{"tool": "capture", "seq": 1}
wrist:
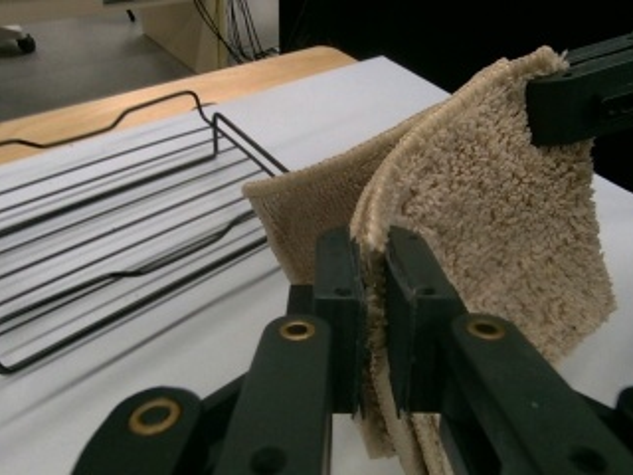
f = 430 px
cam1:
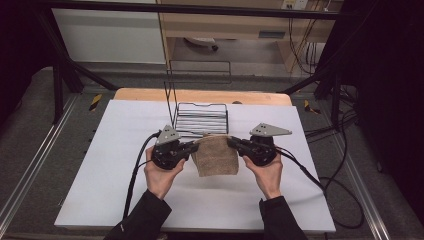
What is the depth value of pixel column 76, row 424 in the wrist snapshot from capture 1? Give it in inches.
8.3
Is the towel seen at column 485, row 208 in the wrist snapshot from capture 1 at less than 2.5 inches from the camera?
No.
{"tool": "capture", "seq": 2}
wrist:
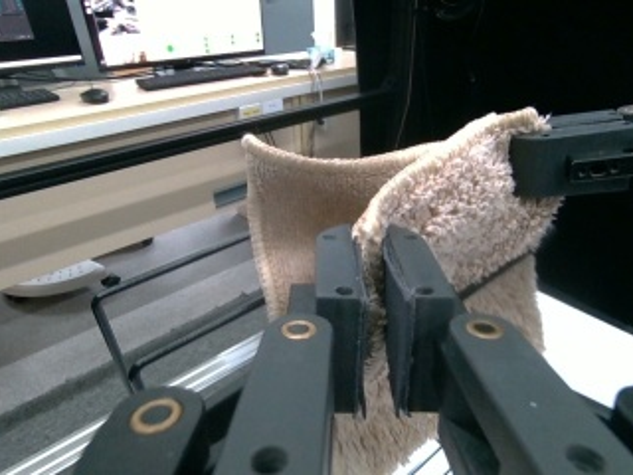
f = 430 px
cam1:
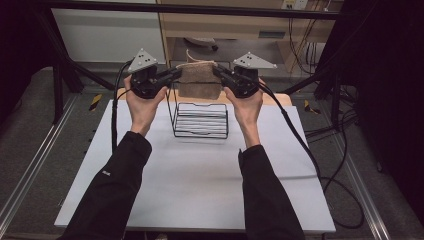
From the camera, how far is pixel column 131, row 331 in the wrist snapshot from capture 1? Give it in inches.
9.9
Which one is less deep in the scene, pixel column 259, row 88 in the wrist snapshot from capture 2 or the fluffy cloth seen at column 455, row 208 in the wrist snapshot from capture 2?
fluffy cloth seen at column 455, row 208 in the wrist snapshot from capture 2
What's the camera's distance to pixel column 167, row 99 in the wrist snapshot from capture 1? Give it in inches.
18.0
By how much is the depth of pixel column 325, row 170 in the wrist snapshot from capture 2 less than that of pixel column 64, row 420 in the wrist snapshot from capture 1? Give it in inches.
2.7
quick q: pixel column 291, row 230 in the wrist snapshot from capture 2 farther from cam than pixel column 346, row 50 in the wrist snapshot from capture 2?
No.
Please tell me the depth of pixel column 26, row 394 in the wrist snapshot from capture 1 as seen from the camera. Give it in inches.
8.6
